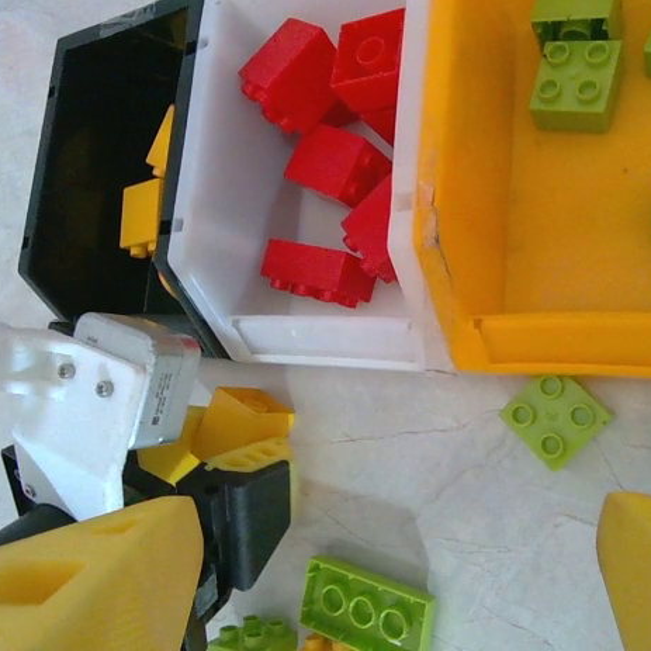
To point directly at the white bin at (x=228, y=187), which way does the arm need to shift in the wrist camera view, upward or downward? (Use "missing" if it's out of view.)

It has to go up to point at the white bin at (x=228, y=187).

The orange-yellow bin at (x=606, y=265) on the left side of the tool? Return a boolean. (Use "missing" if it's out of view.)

false

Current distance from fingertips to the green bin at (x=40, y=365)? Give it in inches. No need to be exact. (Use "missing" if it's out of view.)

missing

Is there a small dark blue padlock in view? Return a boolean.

false

